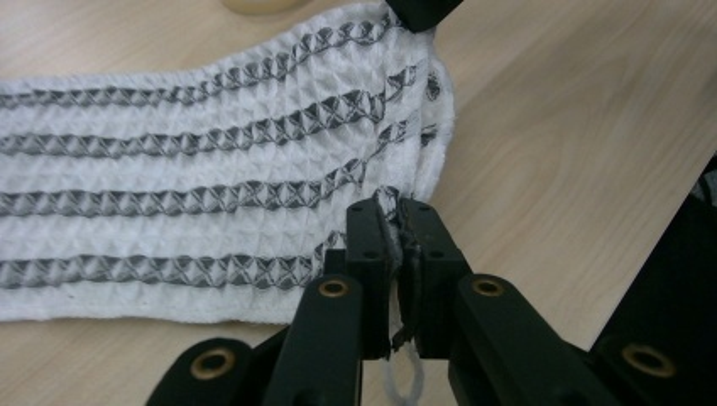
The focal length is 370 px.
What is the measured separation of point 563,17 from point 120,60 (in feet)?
0.93

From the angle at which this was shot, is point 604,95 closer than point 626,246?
No

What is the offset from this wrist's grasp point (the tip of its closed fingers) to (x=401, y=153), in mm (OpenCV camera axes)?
(5, -24, 11)

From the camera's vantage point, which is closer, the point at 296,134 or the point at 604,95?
the point at 296,134

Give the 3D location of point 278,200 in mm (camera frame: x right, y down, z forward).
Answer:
(-36, -1, 167)

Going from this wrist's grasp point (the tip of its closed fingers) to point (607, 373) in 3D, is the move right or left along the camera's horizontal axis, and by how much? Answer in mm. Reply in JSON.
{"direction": "right", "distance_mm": 28}

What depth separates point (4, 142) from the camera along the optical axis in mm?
195

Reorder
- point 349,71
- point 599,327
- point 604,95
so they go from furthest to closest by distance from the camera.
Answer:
point 604,95, point 349,71, point 599,327

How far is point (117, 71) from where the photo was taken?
22.4 cm

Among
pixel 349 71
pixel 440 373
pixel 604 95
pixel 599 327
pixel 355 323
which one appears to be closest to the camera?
pixel 355 323

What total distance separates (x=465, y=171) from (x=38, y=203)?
0.21 meters

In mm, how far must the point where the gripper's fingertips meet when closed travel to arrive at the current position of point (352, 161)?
59

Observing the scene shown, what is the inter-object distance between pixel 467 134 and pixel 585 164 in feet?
0.19

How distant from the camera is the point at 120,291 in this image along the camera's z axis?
0.15 metres

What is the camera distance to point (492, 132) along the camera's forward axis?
19.1 cm

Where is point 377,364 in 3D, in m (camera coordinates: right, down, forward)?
(0.007, 0.055, 0.124)

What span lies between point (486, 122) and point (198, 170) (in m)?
0.15

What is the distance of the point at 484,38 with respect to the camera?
0.23m

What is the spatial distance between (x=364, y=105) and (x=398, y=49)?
2.8 cm

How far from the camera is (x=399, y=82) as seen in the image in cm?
14.5

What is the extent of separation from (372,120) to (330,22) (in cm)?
5.1

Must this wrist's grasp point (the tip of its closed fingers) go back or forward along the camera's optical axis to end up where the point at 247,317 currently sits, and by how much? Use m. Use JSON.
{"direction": "forward", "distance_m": 0.020}

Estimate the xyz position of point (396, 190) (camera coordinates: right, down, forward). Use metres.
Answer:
(0.012, -0.004, 0.118)

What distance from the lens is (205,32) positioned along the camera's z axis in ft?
0.79

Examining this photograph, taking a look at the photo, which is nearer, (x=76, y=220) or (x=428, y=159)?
(x=428, y=159)

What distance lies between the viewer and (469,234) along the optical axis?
164 millimetres

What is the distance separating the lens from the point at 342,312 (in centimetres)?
6.3
